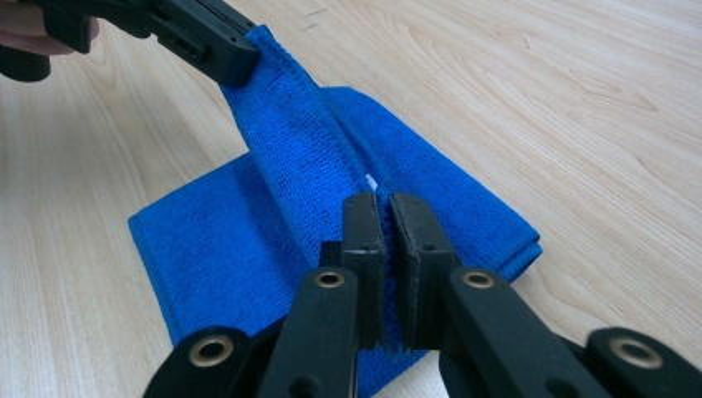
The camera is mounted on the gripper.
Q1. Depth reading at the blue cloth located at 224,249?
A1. 18.0 centimetres

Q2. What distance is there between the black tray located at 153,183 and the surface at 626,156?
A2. no black tray visible

